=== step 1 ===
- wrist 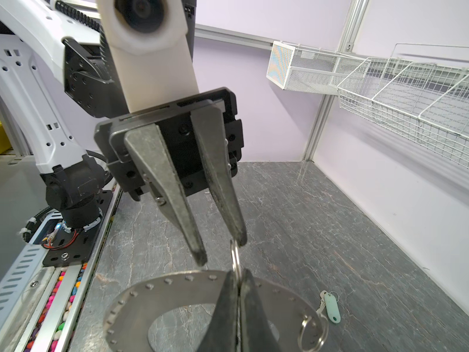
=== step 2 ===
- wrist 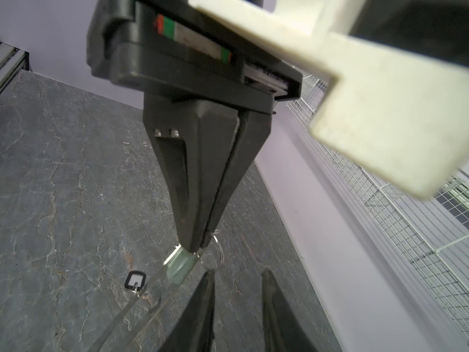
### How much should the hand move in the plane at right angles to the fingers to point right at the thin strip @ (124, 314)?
Left 6.3 inches, then down 8.1 inches

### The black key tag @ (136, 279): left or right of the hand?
Left

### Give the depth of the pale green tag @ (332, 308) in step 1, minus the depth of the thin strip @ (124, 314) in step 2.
3.4 inches

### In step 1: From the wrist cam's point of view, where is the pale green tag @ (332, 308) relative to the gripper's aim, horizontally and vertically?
Right 7.0 inches, then down 11.4 inches

